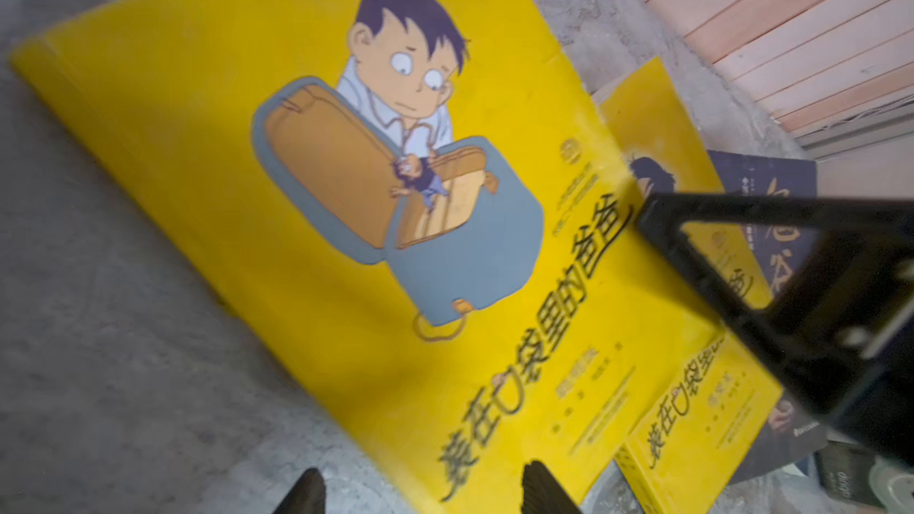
The straight-line distance between the gripper tips and the yellow cartoon book near 347,125 is 3.8 inches.
